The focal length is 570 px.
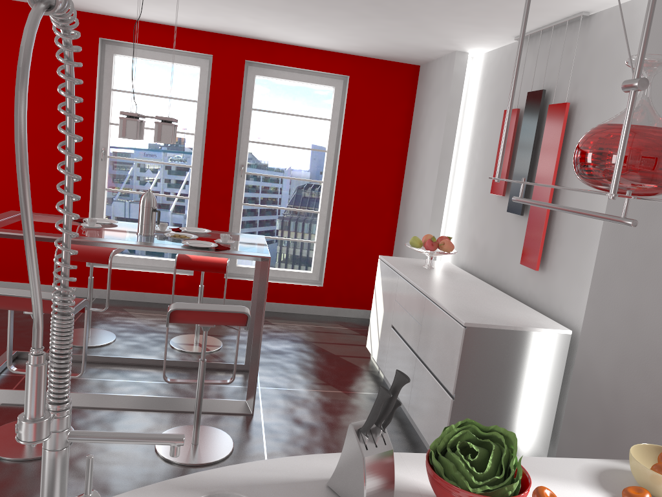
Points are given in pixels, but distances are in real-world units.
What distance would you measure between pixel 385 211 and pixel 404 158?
1.87ft

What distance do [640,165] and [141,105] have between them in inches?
200

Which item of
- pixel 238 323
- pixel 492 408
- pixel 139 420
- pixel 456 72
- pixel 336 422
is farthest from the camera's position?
pixel 456 72

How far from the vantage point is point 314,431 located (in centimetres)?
344

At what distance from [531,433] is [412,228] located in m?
2.61

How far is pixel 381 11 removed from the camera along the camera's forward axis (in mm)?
3781

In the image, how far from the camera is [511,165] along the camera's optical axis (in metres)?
4.03

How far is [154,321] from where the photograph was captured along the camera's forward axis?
199 inches

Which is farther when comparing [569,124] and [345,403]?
[345,403]

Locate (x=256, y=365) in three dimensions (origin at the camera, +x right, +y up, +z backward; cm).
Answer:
(-45, -71, -349)

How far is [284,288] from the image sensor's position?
5819 millimetres

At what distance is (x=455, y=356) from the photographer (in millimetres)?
3001

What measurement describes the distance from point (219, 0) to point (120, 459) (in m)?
3.05

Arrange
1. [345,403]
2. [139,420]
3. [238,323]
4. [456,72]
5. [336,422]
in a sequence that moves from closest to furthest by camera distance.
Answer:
[238,323] → [139,420] → [336,422] → [345,403] → [456,72]

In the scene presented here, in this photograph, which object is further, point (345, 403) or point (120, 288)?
point (120, 288)

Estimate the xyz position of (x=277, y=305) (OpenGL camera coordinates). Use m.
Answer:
(-0.55, -0.58, -5.82)

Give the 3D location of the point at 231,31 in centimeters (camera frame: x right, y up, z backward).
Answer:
(-89, 194, -512)

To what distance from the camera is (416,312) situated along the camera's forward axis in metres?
3.66

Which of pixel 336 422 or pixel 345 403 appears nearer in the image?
pixel 336 422

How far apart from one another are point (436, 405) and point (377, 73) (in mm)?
3520

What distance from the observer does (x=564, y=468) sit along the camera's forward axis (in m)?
1.55

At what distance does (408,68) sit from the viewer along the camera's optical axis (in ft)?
18.4

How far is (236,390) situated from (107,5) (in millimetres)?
3279
